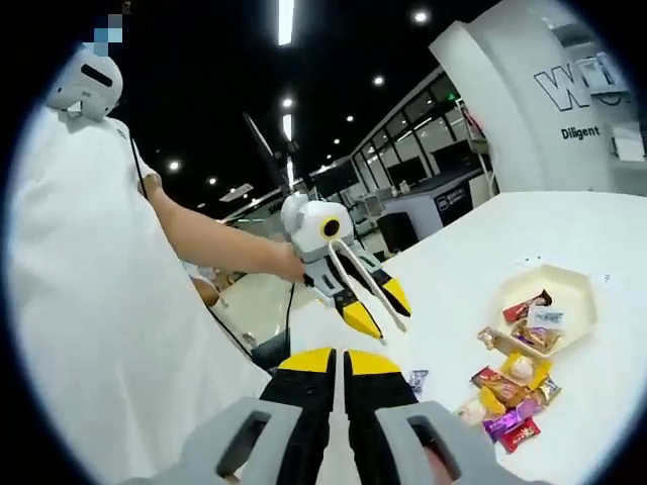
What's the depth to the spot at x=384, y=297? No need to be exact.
238 mm

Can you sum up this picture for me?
A person in white holds a gripper over a white table where small wrapped treats are scattered beside and inside a pale tray.

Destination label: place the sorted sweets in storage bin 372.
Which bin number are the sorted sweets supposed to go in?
Bin 372

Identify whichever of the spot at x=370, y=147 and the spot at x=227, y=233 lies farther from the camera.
the spot at x=370, y=147

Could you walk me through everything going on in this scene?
Someone dressed in white holds out a gripper with yellow-tipped jaws over a white table, while another pair of yellow-tipped jaws shows at the bottom of the view. Colorful wrapped treats lie on the table, some of them in a pale angular tray. Behind them is a modern indoor space with a dark ceiling, bright lights and glass-fronted rooms.

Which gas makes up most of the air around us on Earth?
Nitrogen

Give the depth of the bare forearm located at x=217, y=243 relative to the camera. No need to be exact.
316 mm

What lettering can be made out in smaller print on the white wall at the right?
The smaller print on the wall reads "Diligent".

